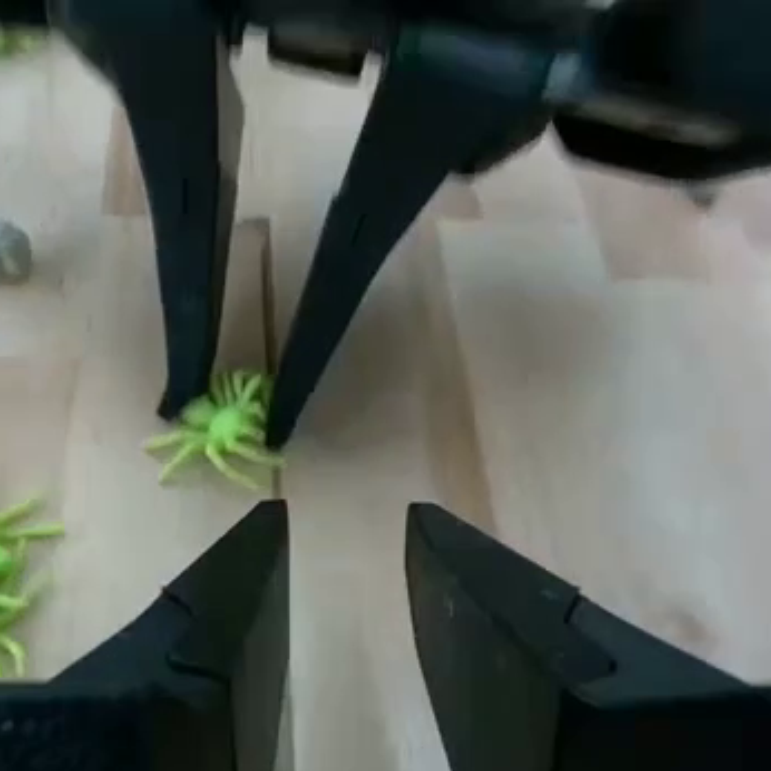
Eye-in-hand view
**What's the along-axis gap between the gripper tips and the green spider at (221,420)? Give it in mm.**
43 mm or so.

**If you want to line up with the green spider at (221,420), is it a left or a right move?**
I'd say left.

